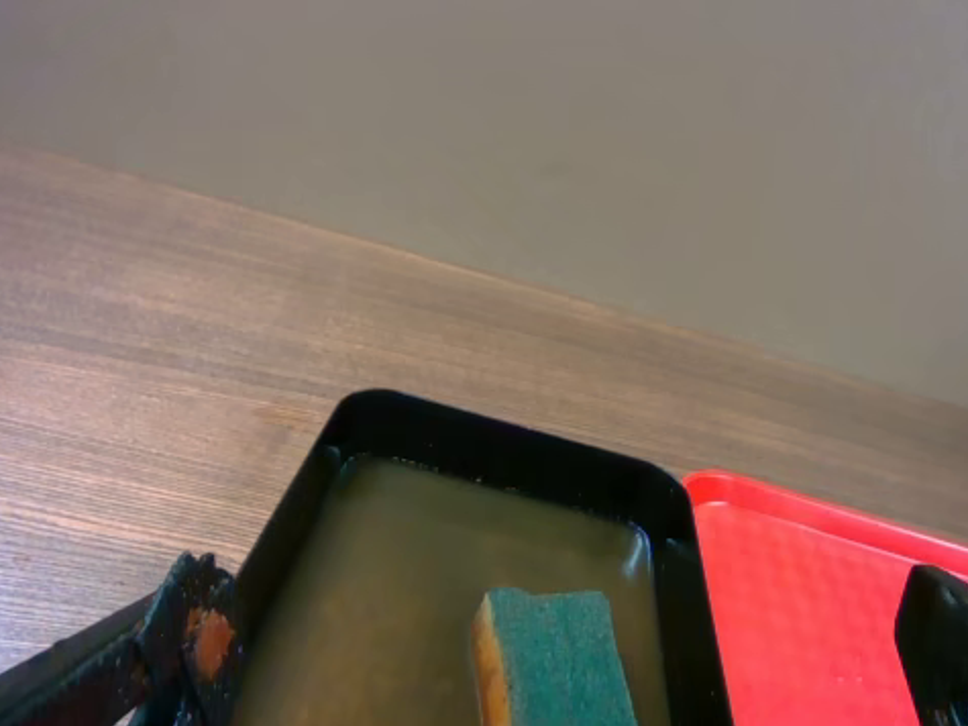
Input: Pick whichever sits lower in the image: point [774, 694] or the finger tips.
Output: Point [774, 694].
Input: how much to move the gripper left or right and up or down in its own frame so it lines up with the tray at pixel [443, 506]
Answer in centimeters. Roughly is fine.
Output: Left by 7 cm, then down by 14 cm.
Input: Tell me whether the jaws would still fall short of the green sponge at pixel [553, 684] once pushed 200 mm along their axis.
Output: No.
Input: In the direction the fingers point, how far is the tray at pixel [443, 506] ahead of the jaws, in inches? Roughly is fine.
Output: 8 in.
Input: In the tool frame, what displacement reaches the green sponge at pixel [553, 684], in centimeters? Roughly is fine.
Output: Left by 1 cm, then down by 14 cm, then forward by 10 cm.
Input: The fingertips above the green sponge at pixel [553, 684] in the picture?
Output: Yes.
